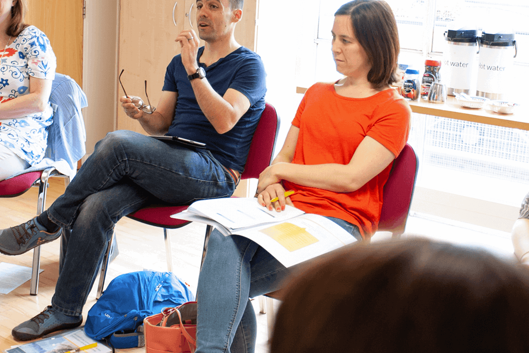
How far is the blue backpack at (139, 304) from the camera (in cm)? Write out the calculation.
Opposite edges: (92, 339), (173, 273)
Actual size ≈ 35.8 cm
Size in pixels = √((173 - 92)² + (339 - 273)²) = 104 px
Focal length ≈ 630 px
Distance from the camera = focal length × actual size / size in pixels = 630 × 35.8 / 104 = 216.9 cm
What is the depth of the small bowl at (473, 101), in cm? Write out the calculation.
Opposite edges: (454, 94), (487, 100)
Actual size ≈ 14.6 cm
Size in pixels = √((487 - 454)² + (100 - 94)²) = 34 px
Distance from the camera = focal length × actual size / size in pixels = 630 × 14.6 / 34 = 270.5 cm
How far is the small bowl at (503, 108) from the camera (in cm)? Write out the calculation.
Opposite edges: (488, 103), (519, 106)
Actual size ≈ 13.2 cm
Size in pixels = √((519 - 488)² + (106 - 103)²) = 31 px
Distance from the camera = focal length × actual size / size in pixels = 630 × 13.2 / 31 = 268.3 cm
